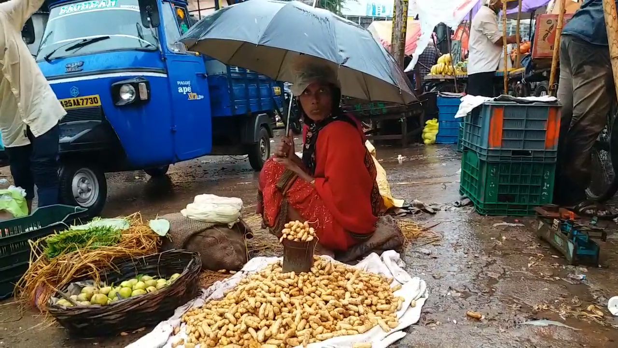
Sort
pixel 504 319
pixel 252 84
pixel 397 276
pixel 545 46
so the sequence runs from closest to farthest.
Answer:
1. pixel 504 319
2. pixel 397 276
3. pixel 545 46
4. pixel 252 84

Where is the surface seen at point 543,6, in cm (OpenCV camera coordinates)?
(597, -426, 1114)

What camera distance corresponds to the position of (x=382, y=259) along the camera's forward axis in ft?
11.1

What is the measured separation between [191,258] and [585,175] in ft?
12.3

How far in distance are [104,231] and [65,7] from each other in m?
3.56

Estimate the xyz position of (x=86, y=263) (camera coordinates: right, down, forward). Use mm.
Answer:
(-1424, 569, 2801)

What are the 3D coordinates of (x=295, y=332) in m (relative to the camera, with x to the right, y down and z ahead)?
(-0.07, 0.84, 2.34)

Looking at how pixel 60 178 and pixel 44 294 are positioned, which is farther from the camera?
pixel 60 178

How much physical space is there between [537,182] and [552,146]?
1.23ft

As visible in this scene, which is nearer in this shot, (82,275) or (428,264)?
(82,275)

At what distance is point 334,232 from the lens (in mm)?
3289

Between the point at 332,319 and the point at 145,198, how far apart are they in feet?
14.1

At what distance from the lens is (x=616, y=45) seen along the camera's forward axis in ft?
8.55

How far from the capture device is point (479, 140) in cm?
438

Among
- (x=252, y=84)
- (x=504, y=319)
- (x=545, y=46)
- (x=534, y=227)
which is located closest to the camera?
(x=504, y=319)

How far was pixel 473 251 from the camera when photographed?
3607 mm

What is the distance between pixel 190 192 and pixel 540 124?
14.7ft

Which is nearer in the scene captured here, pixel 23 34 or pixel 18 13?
pixel 18 13

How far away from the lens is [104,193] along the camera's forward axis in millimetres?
5035

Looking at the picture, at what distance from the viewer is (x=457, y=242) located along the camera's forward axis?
381 cm

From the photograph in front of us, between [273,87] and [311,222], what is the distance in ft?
17.2

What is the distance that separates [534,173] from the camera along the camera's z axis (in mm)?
4234

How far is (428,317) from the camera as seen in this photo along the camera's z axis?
2.63 meters
